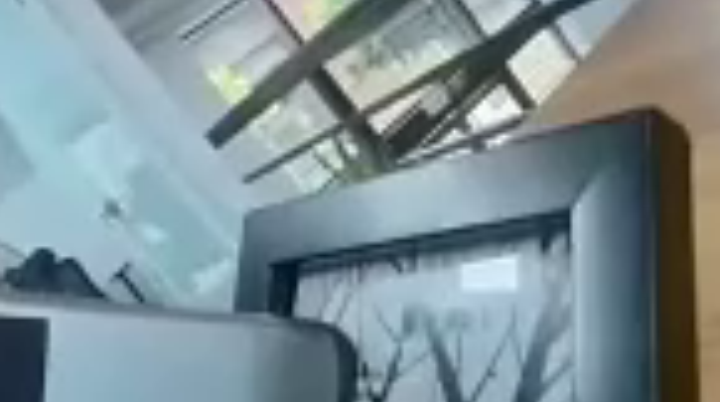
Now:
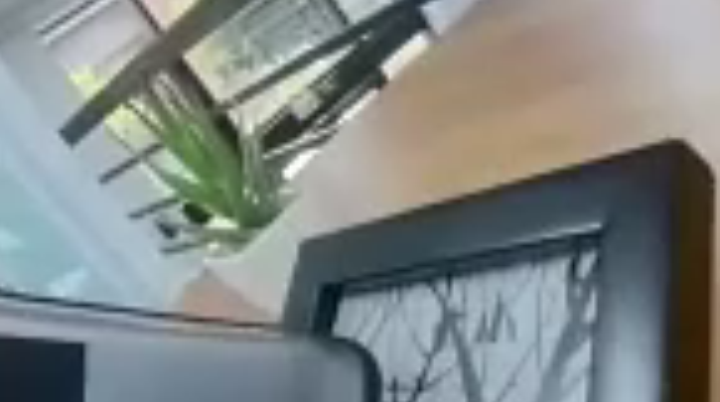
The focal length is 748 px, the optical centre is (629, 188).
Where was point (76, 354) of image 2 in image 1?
moved
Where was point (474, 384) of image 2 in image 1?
moved
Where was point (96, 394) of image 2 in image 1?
moved
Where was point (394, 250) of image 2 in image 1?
moved
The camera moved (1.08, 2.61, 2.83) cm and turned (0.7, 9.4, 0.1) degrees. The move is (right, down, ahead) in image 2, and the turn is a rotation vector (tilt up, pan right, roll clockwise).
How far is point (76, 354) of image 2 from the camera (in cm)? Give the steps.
Match in image 1: it moved, so can't triangulate
Depth by eye ≈ 11.0 cm
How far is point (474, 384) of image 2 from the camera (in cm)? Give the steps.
Match in image 1: it moved, so can't triangulate
Depth by eye ≈ 13.0 cm
